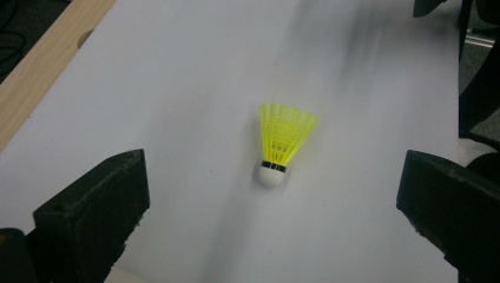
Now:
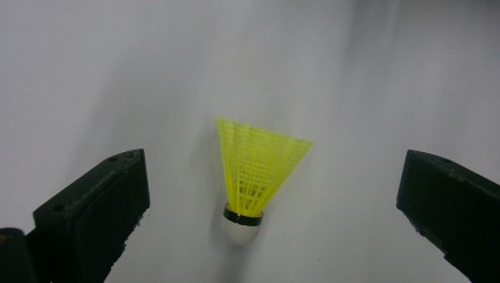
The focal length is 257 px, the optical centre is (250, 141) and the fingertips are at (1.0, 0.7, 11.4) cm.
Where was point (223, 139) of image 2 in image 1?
[263, 115]
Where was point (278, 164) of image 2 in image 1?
[298, 130]
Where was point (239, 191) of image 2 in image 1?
[272, 147]
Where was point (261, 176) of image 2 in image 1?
[286, 136]
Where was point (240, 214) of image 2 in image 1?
[272, 162]
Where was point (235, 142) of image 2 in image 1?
[271, 115]
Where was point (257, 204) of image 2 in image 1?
[284, 157]
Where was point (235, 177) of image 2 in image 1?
[269, 138]
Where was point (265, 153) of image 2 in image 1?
[289, 121]
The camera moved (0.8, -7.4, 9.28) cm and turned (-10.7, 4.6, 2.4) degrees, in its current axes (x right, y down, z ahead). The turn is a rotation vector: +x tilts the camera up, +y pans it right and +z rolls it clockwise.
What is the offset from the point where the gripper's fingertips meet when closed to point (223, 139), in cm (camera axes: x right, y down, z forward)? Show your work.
Same point in image 1: (263, 115)
Lens distortion: small
Without the rotation = (263, 115) rotated by (10.7, -4.6, -2.4) degrees = (240, 65)
Parallax in y = 65 − 139 = -74 px
Pixels from centre = 65 − 141 = -76 px
Depth = (focal length × move down − pixels from centre × move ahead) ÷ parallax = (257 × (-7.4) − (-76) × 9.28) ÷ (-74) = (-1901.8 − (-705.28)) ÷ (-74) = -1196.52 ÷ (-74) = 16.2 cm
Right of the camera = (x − centre x) × depth ÷ focal length = (223 − 250) × 16.2 ÷ 257 = -1.7 cm
Down from the camera = (y − centre y) × depth ÷ focal length = (139 − 141) × 16.2 ÷ 257 = -0.1 cm
Offset = (right, down, depth) − fingertips = (-1.7, -0.1, 16.2) − (1.0, 0.7, 11.4) = (-2.7, -0.8, 4.8) cm
If I closed now, would that point be between the fingertips? no
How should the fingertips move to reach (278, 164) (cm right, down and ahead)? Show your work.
Same point in image 1: (298, 130)
Lens distortion: small
Without the rotation = (298, 130) rotated by (10.7, -4.6, -2.4) degrees = (276, 80)
Parallax in y = 80 − 164 = -84 px
Pixels from centre = 80 − 141 = -61 px
Depth = (focal length × move down − pixels from centre × move ahead) ÷ parallax = (257 × (-7.4) − (-61) × 9.28) ÷ (-84) = (-1901.8 − (-566.08)) ÷ (-84) = -1335.72 ÷ (-84) = 15.9 cm
Right of the camera = (x − centre x) × depth ÷ focal length = (278 − 250) × 15.9 ÷ 257 = 1.7 cm
Down from the camera = (y − centre y) × depth ÷ focal length = (164 − 141) × 15.9 ÷ 257 = 1.4 cm
Offset = (right, down, depth) − fingertips = (1.7, 1.4, 15.9) − (1.0, 0.7, 11.4) = (0.7, 0.7, 4.5) cm
If I closed now, would that point be between the fingertips? no
